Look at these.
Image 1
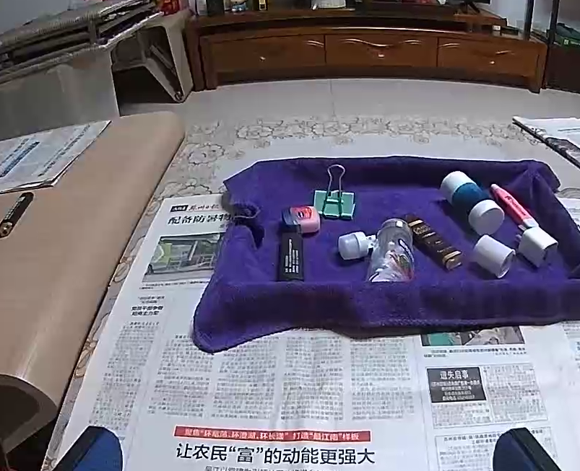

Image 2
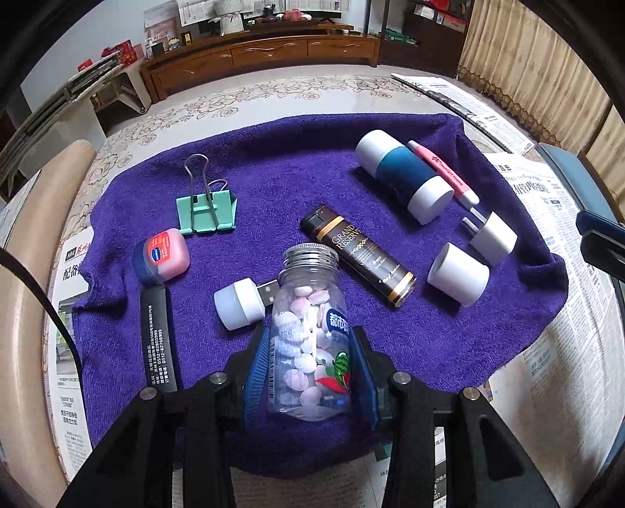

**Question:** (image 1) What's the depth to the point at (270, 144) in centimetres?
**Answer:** around 62.9 centimeters

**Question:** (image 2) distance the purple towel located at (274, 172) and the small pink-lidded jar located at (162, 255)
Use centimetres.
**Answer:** around 10.8 centimeters

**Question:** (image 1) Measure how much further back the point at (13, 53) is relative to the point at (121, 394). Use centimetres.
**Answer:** around 87.2 centimeters

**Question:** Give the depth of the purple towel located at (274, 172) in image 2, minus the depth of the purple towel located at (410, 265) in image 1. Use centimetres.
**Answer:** -18.2 centimeters

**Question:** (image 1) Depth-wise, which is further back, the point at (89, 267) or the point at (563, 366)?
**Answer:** the point at (89, 267)

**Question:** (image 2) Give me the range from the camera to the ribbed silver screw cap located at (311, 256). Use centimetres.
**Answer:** around 11.7 centimeters

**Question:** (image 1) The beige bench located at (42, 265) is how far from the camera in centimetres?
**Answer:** around 37.8 centimeters

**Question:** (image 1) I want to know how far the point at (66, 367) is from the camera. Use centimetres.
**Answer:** around 32.3 centimeters

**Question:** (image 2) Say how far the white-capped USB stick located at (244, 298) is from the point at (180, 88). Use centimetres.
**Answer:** around 201.4 centimeters

